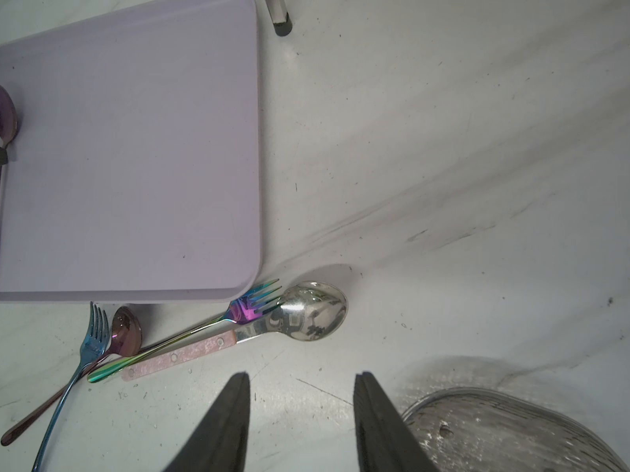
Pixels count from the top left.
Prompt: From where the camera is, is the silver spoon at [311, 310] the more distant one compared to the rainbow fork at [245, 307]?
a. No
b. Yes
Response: a

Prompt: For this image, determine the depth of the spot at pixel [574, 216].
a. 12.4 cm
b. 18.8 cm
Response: b

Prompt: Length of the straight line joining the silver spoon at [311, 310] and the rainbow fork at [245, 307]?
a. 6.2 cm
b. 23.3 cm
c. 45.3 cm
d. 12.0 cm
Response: a

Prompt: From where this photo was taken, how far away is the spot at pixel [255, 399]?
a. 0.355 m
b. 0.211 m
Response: b

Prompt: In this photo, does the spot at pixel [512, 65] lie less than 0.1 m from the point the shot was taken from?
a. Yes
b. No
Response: b

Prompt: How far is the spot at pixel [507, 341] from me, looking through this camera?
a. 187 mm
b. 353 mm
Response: a

